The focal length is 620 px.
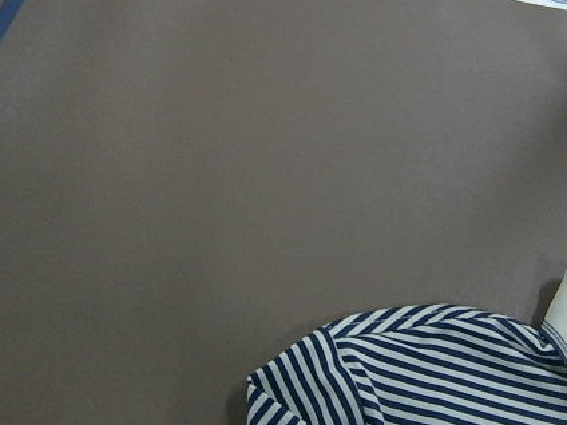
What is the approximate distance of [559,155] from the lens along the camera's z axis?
1.185 feet

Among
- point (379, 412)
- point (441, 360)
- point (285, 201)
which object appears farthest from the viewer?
point (285, 201)

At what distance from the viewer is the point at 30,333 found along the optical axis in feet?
0.88

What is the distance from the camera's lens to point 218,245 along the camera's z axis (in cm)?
30.2

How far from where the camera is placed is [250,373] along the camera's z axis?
276 millimetres

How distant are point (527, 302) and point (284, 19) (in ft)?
0.70

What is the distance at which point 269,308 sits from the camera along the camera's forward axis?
292mm

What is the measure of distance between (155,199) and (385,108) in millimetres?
141

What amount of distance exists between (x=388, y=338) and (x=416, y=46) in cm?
18.9

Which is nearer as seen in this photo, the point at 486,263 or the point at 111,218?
the point at 111,218

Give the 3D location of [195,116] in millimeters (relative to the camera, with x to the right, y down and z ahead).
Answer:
(-46, -51, 332)

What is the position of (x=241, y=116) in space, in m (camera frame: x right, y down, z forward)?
(-0.023, -0.052, 0.336)

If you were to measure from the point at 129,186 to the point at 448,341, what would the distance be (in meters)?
0.17

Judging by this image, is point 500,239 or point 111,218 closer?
point 111,218

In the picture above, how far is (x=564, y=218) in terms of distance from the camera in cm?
34.2

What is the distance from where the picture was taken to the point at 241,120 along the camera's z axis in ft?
1.10

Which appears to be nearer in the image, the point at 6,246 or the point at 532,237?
the point at 6,246

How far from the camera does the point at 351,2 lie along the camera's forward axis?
0.39 meters

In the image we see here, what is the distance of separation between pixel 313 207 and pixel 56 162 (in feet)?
0.42

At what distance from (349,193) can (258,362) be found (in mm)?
101

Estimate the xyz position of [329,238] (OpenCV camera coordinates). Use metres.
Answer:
(0.023, 0.013, 0.313)

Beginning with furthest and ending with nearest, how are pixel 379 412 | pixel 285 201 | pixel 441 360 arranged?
pixel 285 201
pixel 441 360
pixel 379 412

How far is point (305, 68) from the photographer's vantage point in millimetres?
358
